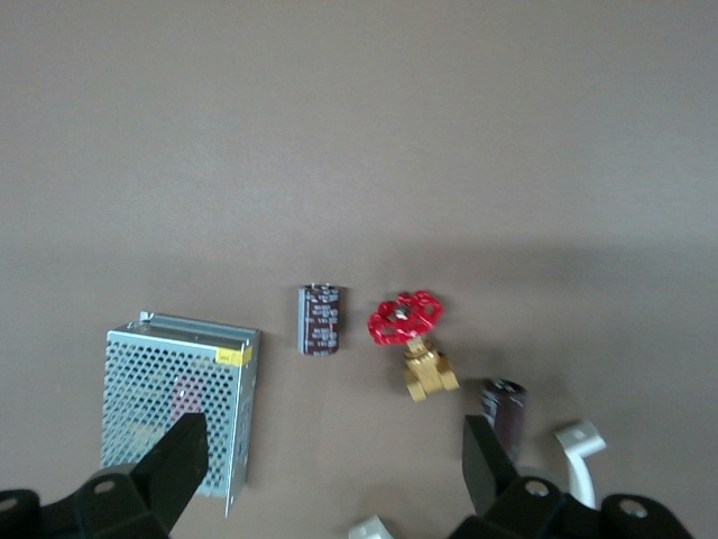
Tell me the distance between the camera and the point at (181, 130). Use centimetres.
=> I'd estimate 32.1 cm.
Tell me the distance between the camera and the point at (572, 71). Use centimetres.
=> I'd estimate 29.3 cm.
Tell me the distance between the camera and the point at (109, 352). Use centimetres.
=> I'd estimate 30.6 cm.
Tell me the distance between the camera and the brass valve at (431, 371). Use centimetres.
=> I'd estimate 30.0 cm.
